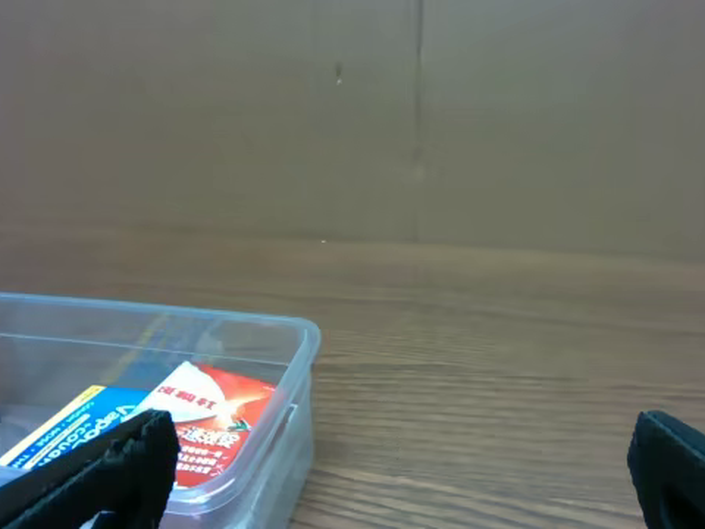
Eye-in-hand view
**Question:** Does the red packet near (213, 398) lie left or right of the jaws? Reply in plain English.
**Answer:** Left, no doubt.

**Question:** How far must the jaws travel forward to reach the level of the red packet near (213, 398)? Reply in plain English.
**Answer:** Close to 13.7 centimeters.

